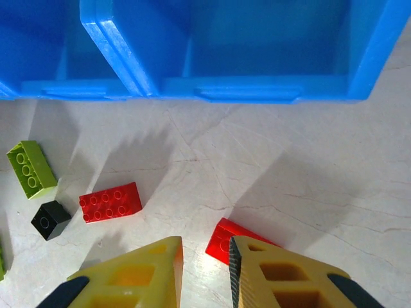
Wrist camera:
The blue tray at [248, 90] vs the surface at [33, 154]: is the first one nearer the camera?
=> Yes
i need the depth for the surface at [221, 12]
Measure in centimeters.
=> 22.6
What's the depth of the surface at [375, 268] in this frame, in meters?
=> 0.207
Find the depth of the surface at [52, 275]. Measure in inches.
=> 12.9
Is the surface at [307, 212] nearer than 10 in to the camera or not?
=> Yes
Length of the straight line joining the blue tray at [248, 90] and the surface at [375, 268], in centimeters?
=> 18.1
